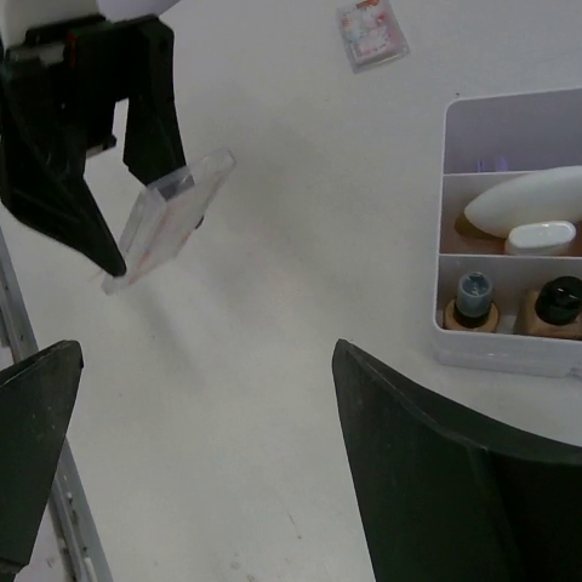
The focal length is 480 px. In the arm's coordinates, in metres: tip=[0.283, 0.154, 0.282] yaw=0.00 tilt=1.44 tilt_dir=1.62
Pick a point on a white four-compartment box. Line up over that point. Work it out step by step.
White four-compartment box: pixel (530, 132)
Going straight down, the gripper lands at: (327, 489)
Offset right in the picture: about 0.176 m
Offset up in the picture: about 0.203 m
Picture right, in the arm's axes = (cos(yaw), sin(yaw)) = (cos(0.00), sin(0.00)) = (1.000, 0.000)
Picture up, in the arm's axes = (-sin(yaw), cos(yaw)) = (0.000, 1.000)
Move = offset right * picture right + offset up * picture up = 0.176 * (1.000, 0.000) + 0.203 * (0.000, 1.000) = (0.176, 0.203) m
Target = tip + move = (0.283, 0.154) + (0.176, 0.203) = (0.459, 0.357) m
Length of the move = sqrt(0.176^2 + 0.203^2) = 0.269 m
Lined up before the move (within 0.02 m)? 0.269 >= 0.02, so no
